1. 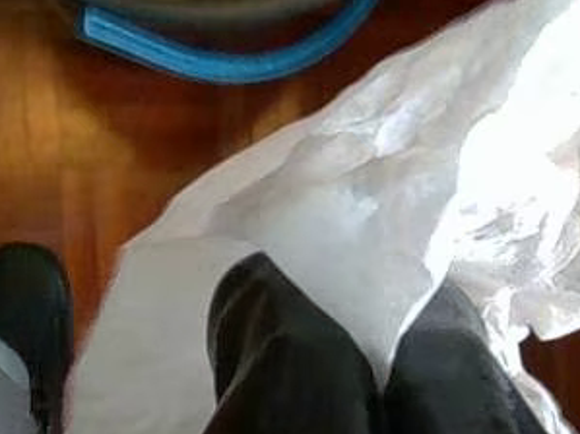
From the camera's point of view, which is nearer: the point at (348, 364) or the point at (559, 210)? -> the point at (348, 364)
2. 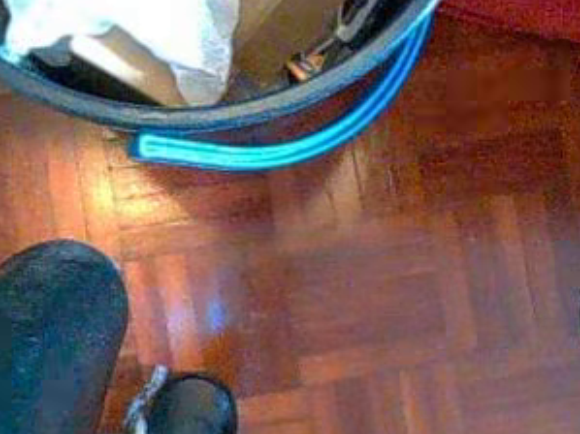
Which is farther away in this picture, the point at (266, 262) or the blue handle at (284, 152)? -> the point at (266, 262)
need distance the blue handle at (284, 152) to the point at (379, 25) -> 8 cm
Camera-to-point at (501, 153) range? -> 65 cm
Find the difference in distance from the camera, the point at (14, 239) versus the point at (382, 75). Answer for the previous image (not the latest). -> 52 cm
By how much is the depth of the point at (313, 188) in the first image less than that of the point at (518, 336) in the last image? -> 56 cm
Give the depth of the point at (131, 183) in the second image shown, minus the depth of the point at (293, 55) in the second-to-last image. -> 19 cm
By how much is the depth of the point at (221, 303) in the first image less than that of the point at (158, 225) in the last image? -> 56 cm
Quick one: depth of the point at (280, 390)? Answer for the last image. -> 63 cm
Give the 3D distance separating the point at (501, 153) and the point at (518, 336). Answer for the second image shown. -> 15 cm
